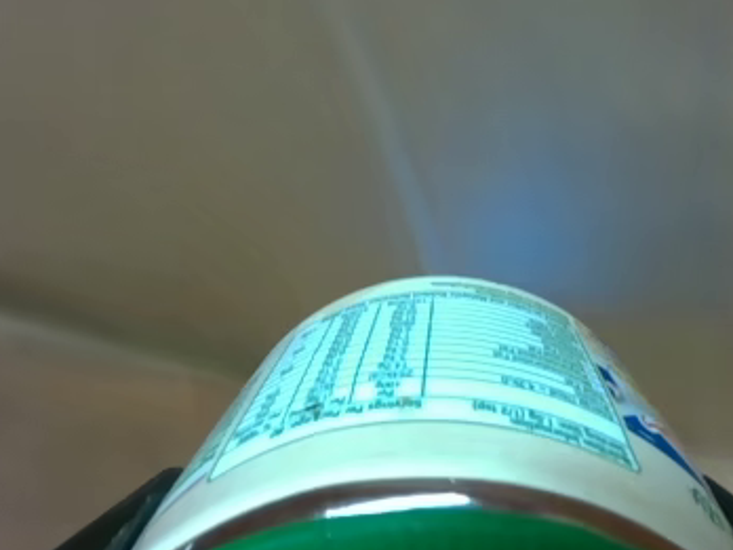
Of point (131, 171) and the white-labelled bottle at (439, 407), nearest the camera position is the white-labelled bottle at (439, 407).
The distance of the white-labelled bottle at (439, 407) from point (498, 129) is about 22.5 cm.
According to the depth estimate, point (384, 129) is 30.2 cm from the camera.
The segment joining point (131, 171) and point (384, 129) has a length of 17.3 cm.
